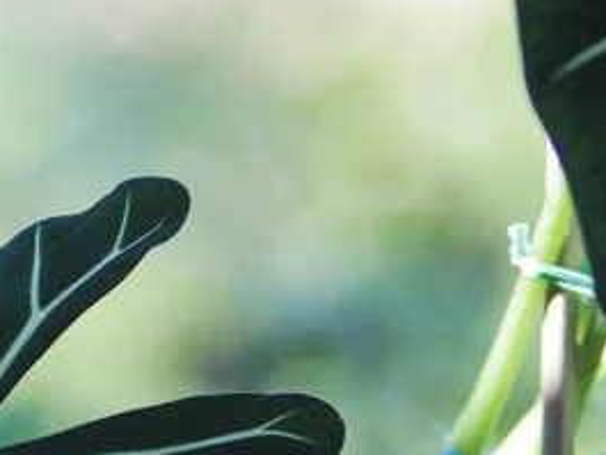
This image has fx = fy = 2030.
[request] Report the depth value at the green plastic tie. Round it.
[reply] 54cm
